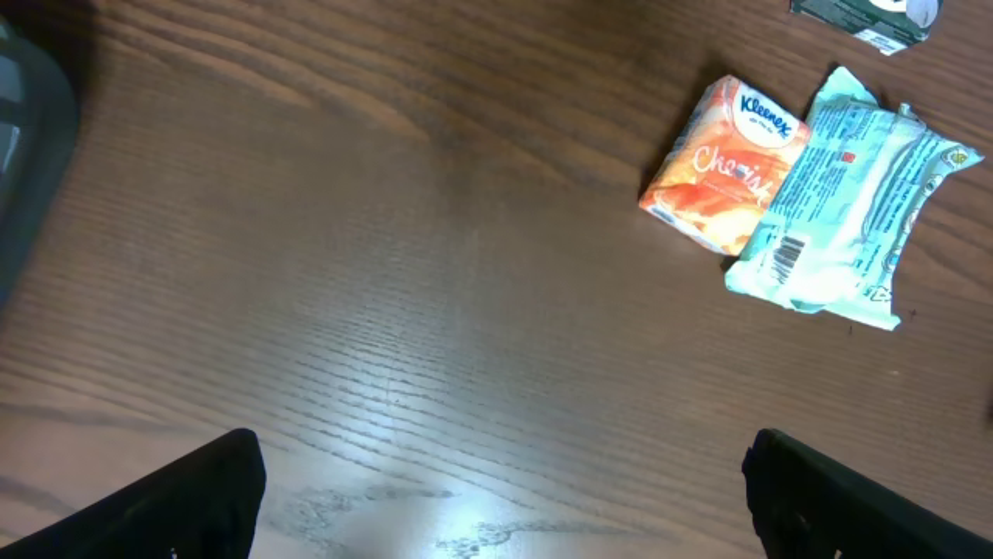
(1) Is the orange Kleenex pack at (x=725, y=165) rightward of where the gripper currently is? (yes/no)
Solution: yes
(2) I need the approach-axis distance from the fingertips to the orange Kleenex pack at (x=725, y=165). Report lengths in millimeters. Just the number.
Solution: 171
